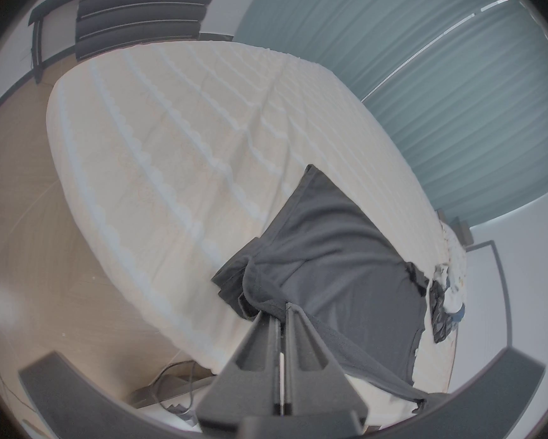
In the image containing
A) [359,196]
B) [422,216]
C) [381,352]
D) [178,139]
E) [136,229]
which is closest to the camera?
[136,229]

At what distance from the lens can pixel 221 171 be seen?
201mm

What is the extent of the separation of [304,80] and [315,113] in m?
0.24

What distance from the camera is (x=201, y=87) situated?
246mm

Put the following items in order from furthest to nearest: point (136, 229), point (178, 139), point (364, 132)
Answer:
1. point (364, 132)
2. point (178, 139)
3. point (136, 229)

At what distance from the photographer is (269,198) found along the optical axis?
231mm

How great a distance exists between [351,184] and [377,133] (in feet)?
2.27

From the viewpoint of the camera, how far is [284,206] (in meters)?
0.23

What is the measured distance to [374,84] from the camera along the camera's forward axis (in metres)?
0.99

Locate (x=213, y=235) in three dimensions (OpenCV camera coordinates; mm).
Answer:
(-67, 17, 176)

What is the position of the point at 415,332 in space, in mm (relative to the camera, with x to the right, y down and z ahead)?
(407, 326, 314)

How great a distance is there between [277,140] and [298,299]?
26.4 cm

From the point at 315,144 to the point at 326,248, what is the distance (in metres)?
0.24

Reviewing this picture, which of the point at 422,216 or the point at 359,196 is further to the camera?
the point at 422,216

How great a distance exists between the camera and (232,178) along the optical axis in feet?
0.69

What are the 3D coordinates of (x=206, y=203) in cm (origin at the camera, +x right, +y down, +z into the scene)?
(-7.8, -1.8, 18.2)

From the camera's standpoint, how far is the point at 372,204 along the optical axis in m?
0.38

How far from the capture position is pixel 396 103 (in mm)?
981

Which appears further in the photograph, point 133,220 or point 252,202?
point 252,202

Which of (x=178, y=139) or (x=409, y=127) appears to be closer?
(x=178, y=139)

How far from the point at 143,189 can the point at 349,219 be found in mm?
321

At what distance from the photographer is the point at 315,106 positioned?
442 mm

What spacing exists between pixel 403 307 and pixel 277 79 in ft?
2.35
